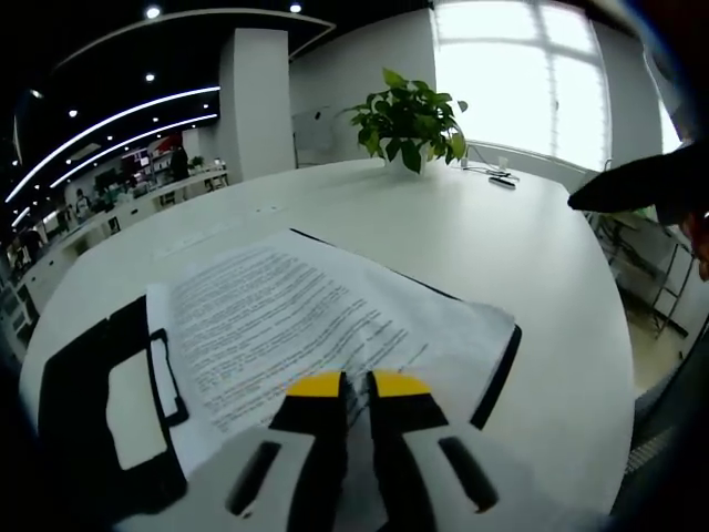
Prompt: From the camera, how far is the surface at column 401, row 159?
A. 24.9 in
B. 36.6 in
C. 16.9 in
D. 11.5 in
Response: A.

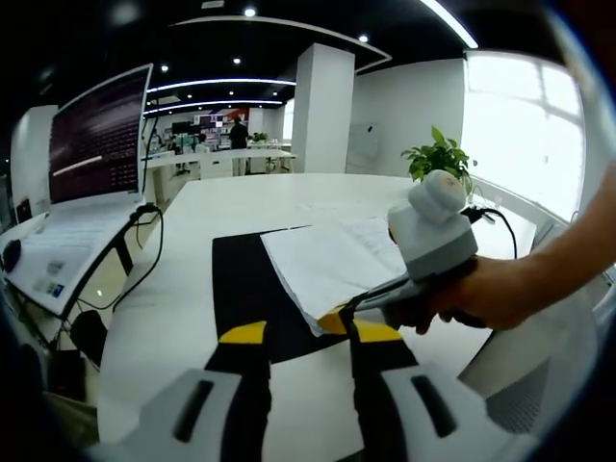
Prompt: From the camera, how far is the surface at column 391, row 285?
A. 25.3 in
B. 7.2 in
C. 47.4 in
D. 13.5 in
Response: B.

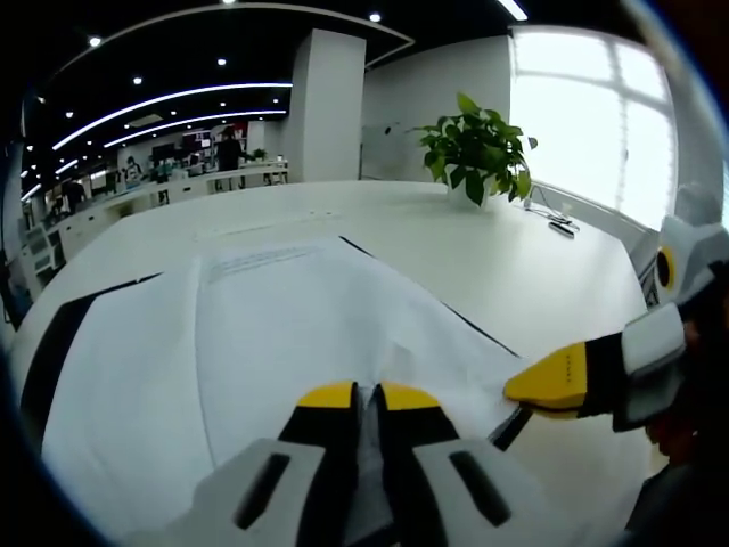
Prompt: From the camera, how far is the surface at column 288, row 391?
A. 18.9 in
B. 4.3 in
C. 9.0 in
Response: B.

